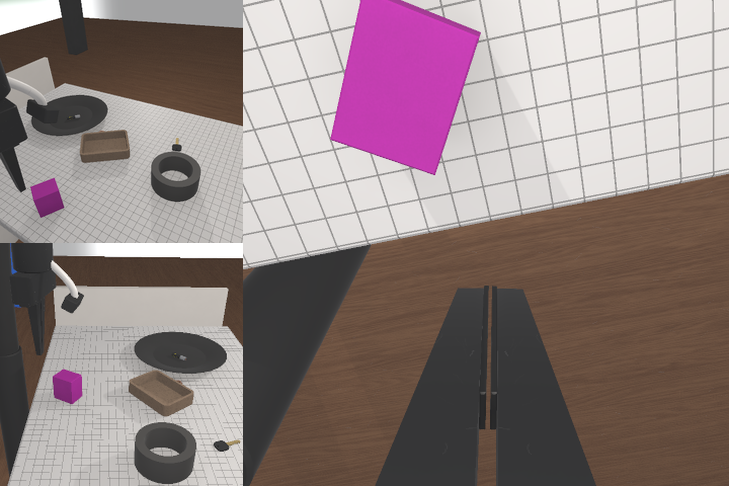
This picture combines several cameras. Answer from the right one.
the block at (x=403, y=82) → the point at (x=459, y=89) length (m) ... 0.019
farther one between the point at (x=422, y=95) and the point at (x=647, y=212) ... point at (x=647, y=212)
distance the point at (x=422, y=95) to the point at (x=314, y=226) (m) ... 0.118
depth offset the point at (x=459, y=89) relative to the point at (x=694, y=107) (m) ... -0.059
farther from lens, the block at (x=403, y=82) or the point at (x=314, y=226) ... point at (x=314, y=226)
